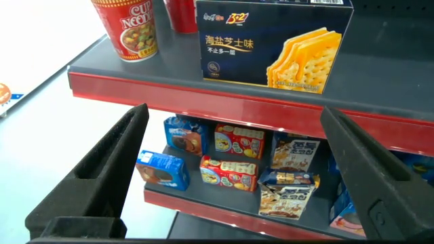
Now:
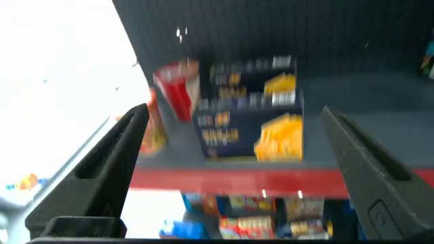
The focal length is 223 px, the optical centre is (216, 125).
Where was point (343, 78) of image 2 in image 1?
[382, 17]
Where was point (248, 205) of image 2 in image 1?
[233, 149]
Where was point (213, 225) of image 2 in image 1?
[193, 163]
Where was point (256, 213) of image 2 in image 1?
[241, 159]
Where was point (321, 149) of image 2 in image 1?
[347, 84]
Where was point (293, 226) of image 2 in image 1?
[279, 175]
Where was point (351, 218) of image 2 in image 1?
[335, 178]
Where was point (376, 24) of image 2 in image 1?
out of view
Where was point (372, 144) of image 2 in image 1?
on the gripper
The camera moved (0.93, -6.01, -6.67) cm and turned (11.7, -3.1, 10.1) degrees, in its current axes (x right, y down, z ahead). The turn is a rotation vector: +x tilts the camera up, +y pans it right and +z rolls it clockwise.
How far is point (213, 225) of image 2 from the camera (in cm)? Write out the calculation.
Match in image 1: (193, 163)
Lens distortion: small
Corrected for the turn = (193, 163) rotated by (-11.7, 3.1, -10.1) degrees = (216, 214)
Parallax in y = 214 - 225 = -11 px
Pixels from centre = 214 - 125 = 89 px
Depth = (focal length · move down - pixels from centre · move ahead) / parallax = (223 · (-6.01) - 89 · (-6.67)) / (-11) = (-1340.23 - (-593.63)) / (-11) = -746.6 / (-11) = 67.9 cm
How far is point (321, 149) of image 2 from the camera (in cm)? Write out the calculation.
Match in image 1: (347, 84)
Lens distortion: small
Corrected for the turn = (347, 84) rotated by (-11.7, 3.1, -10.1) degrees = (354, 106)
Parallax in y = 106 - 149 = -43 px
Pixels from centre = 106 - 125 = -19 px
Depth = (focal length · move down - pixels from centre · move ahead) / parallax = (223 · (-6.01) - (-19) · (-6.67)) / (-43) = (-1340.23 - 126.73) / (-43) = -1466.96 / (-43) = 34.1 cm
